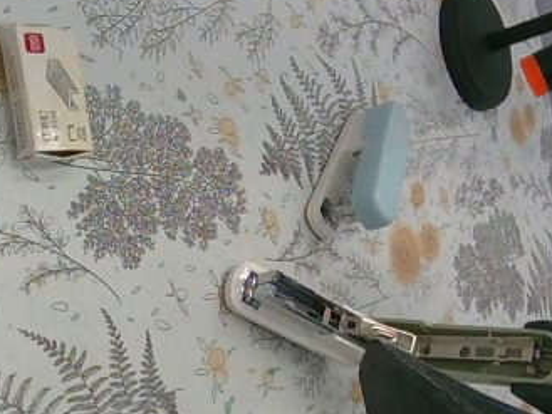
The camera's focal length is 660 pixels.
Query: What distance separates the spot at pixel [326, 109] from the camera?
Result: About 46.3 centimetres.
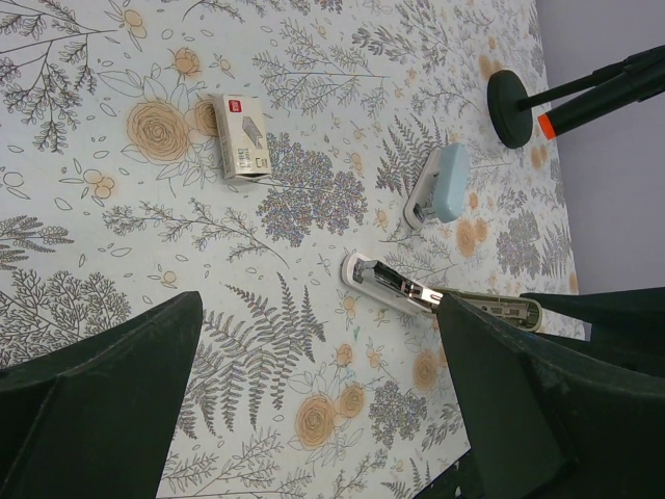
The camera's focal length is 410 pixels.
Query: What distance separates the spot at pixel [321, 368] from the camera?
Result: About 32.5 centimetres.
